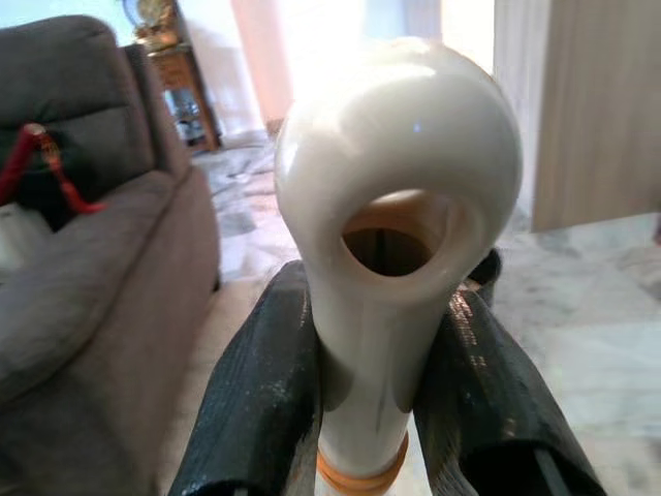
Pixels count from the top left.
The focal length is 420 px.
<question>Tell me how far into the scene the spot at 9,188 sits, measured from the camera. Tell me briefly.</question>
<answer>The depth is 86.5 cm.</answer>
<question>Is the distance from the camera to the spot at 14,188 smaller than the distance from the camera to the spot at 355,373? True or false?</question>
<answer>false</answer>
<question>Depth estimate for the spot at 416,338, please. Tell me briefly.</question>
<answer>Its depth is about 6.4 cm.</answer>
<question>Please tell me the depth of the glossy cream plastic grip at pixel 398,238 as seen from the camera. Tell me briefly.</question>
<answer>6.4 cm, roughly.</answer>
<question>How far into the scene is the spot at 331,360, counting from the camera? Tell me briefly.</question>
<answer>6.9 cm from the camera.</answer>
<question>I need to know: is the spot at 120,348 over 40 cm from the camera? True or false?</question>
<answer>true</answer>
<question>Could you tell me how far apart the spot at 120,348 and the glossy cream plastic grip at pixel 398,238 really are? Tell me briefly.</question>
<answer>89.0 cm or so.</answer>
